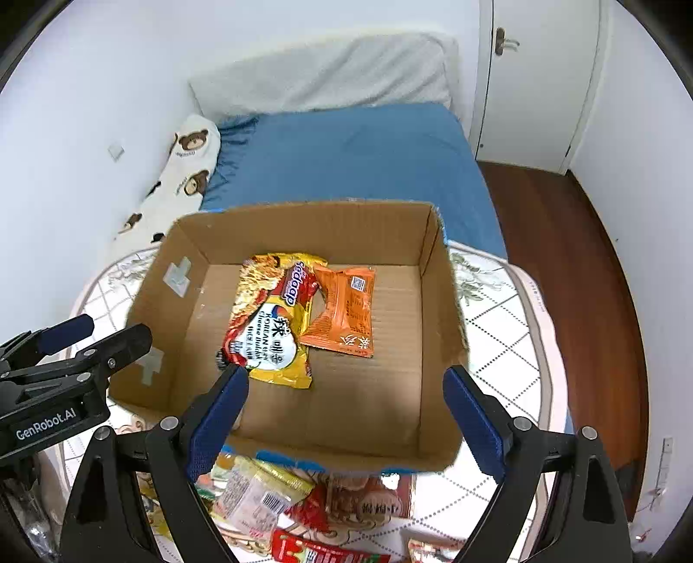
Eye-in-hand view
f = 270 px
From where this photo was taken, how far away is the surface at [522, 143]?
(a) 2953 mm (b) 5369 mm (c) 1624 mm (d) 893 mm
(c) 1624 mm
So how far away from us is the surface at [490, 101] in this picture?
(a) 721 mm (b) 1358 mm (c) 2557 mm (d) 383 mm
(b) 1358 mm
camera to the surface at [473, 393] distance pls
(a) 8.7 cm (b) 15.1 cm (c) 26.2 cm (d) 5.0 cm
(a) 8.7 cm
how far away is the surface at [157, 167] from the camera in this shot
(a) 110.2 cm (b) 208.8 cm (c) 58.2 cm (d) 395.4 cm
(a) 110.2 cm
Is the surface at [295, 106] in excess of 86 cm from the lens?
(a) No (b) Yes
(b) Yes
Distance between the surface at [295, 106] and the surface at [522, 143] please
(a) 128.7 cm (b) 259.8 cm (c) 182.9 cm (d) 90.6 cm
(c) 182.9 cm
